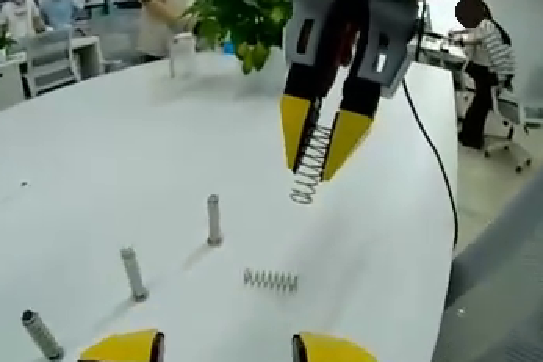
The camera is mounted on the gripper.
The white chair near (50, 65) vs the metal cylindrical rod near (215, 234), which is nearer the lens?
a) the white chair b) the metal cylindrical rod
b

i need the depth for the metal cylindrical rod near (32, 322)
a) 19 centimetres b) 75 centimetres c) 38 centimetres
a

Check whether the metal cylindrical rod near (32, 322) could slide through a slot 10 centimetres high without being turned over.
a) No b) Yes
b

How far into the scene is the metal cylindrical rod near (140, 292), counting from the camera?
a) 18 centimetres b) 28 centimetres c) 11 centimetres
b

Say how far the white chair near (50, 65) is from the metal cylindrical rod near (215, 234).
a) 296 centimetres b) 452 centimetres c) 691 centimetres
a

